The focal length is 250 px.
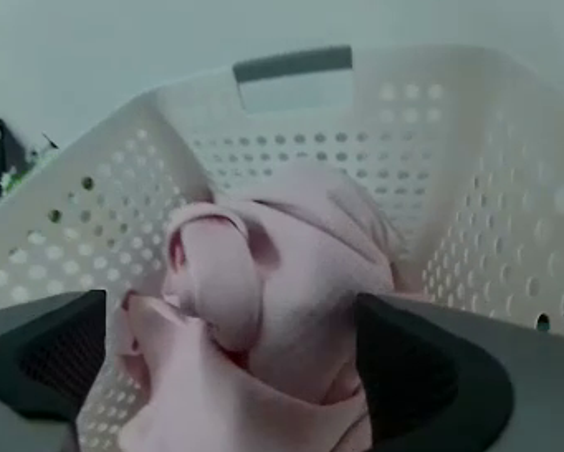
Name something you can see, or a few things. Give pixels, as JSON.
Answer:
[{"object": "pink laundry", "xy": [270, 244]}]

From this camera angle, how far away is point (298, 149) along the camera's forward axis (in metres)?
0.206

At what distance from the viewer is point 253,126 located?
0.197 meters

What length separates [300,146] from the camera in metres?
0.203

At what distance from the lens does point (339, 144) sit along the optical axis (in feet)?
0.645

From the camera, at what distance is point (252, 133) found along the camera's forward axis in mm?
203

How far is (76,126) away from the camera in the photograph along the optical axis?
0.584 metres

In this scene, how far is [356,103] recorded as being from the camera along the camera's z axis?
0.169 m

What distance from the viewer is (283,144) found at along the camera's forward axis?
0.204 meters
